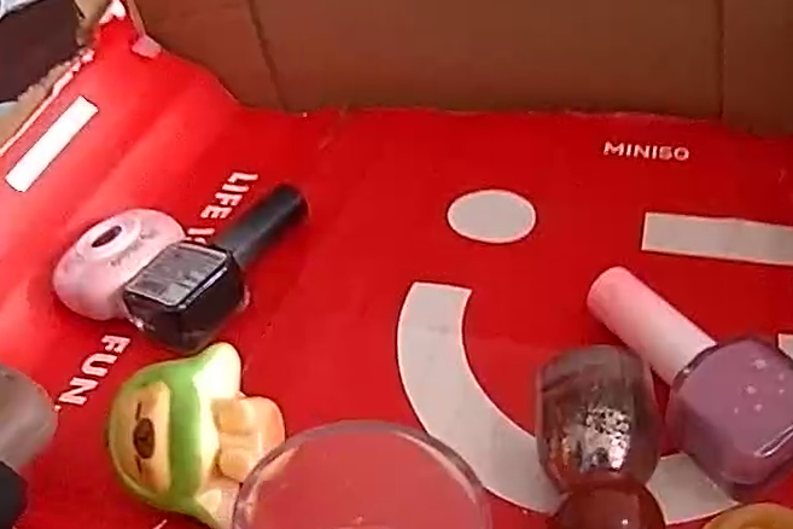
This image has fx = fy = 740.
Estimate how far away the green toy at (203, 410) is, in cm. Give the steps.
Physical size ≈ 4.6 cm
Endpoints: (146, 503), (238, 355)
Size in pixels = √((238 − 146)² + (503 − 355)²) = 174 px
Distance from the camera = focal length × physical size ÷ size in pixels = 740 × 4.6 ÷ 174 = 19.6 cm
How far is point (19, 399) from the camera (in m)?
0.186
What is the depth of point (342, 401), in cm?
21.8
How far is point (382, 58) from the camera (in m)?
0.318
